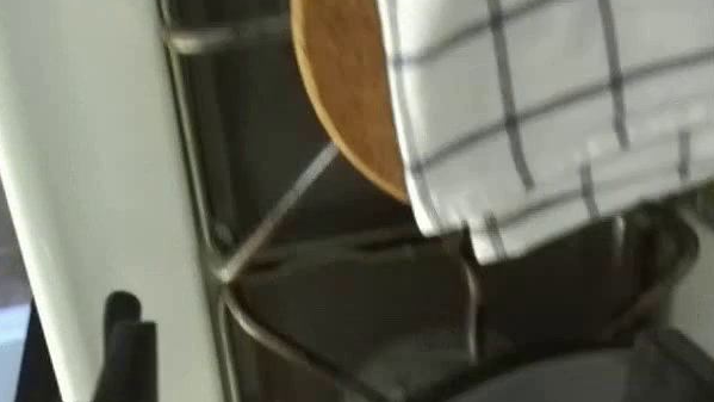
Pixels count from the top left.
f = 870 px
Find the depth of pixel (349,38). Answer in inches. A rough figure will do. Somewhere near 12 inches.
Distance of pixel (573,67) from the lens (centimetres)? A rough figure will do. 32 centimetres.
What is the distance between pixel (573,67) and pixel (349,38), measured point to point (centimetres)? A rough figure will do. Just about 8 centimetres.
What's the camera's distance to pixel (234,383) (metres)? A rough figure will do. Estimated at 0.41 metres.
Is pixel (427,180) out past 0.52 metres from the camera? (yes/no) No.
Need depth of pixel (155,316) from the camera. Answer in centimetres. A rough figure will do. Somewhere near 38 centimetres.
